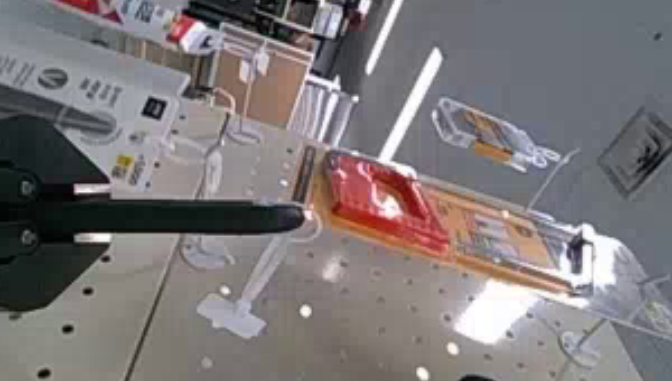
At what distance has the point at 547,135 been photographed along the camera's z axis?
2198mm

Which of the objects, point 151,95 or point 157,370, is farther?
point 151,95

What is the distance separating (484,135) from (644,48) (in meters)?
1.743

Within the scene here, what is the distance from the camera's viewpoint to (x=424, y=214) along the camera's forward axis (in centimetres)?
31.7

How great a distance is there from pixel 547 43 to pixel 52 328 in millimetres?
2569

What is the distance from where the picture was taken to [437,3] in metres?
4.016

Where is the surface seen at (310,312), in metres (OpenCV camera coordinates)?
(-0.019, 0.086, 0.338)

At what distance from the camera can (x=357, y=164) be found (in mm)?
351

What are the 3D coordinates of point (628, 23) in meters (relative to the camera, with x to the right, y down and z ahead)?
(1.110, -0.636, 1.939)

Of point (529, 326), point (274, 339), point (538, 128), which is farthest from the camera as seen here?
point (538, 128)

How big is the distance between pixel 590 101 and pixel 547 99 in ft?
0.908

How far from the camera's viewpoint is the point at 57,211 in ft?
0.364

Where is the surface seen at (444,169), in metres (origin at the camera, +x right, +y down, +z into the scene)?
(0.664, -0.129, 3.053)

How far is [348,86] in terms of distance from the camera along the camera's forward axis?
5.887m

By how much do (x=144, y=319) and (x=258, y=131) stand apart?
25.9 centimetres

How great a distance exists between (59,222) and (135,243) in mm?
230

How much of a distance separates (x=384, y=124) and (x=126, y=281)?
4.188m

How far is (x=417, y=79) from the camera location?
3953mm

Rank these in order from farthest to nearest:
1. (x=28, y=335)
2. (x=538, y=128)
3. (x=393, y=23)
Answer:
(x=393, y=23)
(x=538, y=128)
(x=28, y=335)

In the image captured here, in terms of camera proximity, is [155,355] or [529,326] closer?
[155,355]

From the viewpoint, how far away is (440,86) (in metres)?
3.463

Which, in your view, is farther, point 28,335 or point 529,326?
point 529,326

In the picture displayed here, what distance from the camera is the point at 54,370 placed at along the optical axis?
24.1cm
